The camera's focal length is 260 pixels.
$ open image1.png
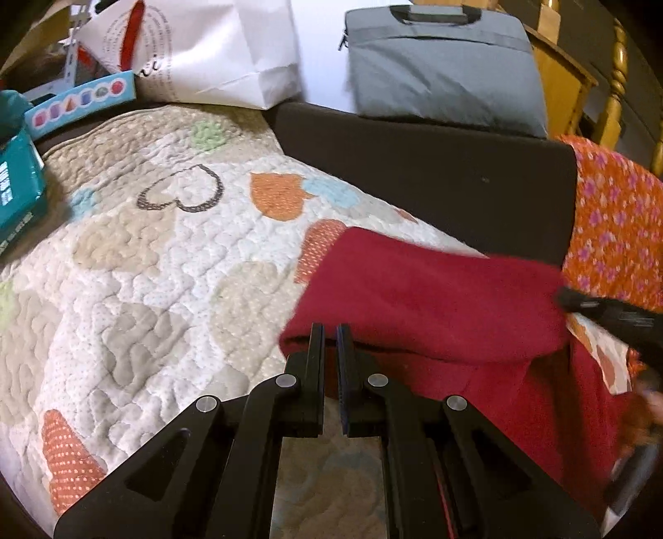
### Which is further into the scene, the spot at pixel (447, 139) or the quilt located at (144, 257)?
The spot at pixel (447, 139)

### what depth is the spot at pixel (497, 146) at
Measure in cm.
About 30.4 cm

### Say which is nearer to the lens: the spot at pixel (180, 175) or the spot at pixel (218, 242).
The spot at pixel (218, 242)

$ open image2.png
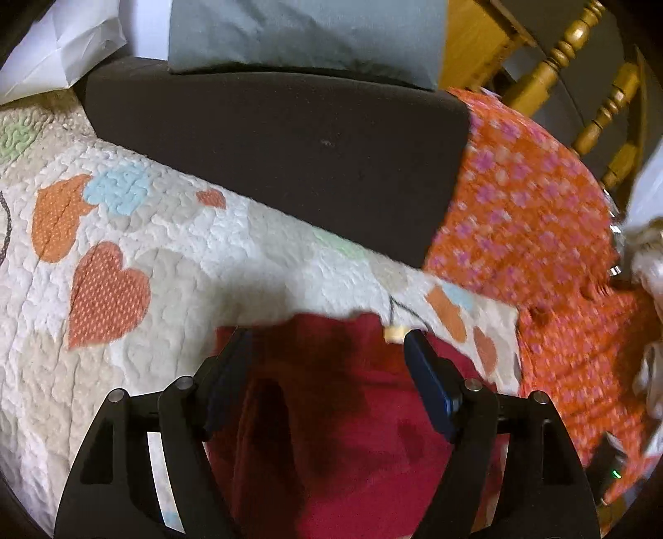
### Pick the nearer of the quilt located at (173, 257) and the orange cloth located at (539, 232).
The quilt

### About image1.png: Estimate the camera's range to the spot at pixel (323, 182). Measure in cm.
About 36.1 cm

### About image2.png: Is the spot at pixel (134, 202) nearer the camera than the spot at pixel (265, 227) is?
Yes

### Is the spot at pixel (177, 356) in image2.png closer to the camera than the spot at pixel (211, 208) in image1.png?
Yes

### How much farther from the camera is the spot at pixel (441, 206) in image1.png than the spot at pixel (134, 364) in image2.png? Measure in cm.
23.4 cm

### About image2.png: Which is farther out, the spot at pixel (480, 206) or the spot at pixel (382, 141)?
The spot at pixel (480, 206)

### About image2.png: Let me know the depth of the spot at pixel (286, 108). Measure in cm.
About 24.8 cm

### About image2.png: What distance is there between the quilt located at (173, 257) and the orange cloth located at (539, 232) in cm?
About 56.1 cm

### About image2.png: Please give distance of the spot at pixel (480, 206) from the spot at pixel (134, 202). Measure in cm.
About 45.6 cm

